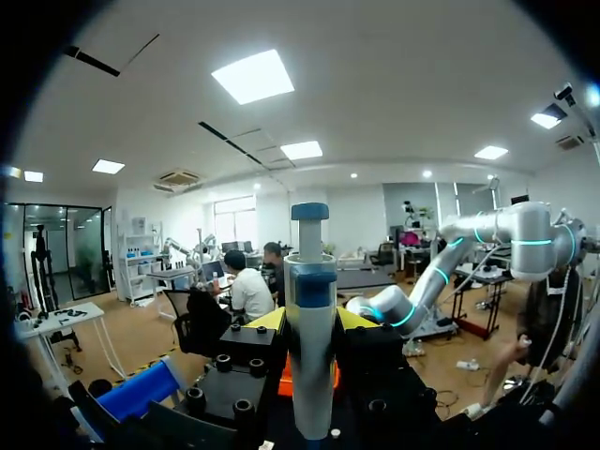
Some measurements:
The distance from the camera to the surface at [320, 132] is 2.5 m.
Of the surface at [291, 115] and the surface at [311, 268], the one in front from the camera's view is the surface at [311, 268].
Of the surface at [232, 187] and the surface at [208, 243], the lower depth value goes to the surface at [208, 243].
Going straight from the surface at [291, 115] to the surface at [320, 132] covers 0.6 m.
In this image, the depth of the surface at [171, 175] is roughly 3.2 m.
Measured from the camera, the surface at [241, 92] is 1.4 m away.
The surface at [208, 243] and the surface at [171, 175] sit about 1.6 m from each other.
